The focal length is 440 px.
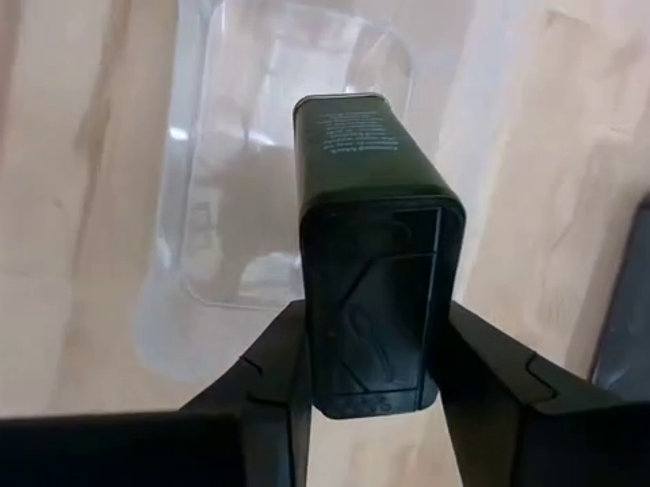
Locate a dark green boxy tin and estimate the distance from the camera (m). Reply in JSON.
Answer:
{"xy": [375, 232], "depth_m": 0.080}

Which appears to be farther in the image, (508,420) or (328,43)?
(328,43)

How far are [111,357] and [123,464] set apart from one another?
9.75 inches

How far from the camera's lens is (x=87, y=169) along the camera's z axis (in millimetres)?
236

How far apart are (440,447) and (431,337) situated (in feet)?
0.85

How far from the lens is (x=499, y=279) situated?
0.30 m

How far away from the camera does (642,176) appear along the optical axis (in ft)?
1.01

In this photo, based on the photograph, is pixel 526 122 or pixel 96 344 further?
pixel 526 122

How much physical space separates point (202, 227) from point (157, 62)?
0.301 feet

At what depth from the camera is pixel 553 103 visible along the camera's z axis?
28.5cm

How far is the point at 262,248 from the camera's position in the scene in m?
0.26

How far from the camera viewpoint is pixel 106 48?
22.9 centimetres

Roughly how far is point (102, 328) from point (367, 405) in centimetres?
20.4

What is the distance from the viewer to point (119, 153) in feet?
0.78

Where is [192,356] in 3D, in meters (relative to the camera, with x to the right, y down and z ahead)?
(-0.079, 0.068, 0.263)

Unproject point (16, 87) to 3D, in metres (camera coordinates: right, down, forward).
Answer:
(-0.158, -0.080, 0.223)

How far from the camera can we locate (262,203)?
10.14 inches

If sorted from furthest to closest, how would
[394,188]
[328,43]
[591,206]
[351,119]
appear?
[591,206] > [328,43] > [351,119] > [394,188]
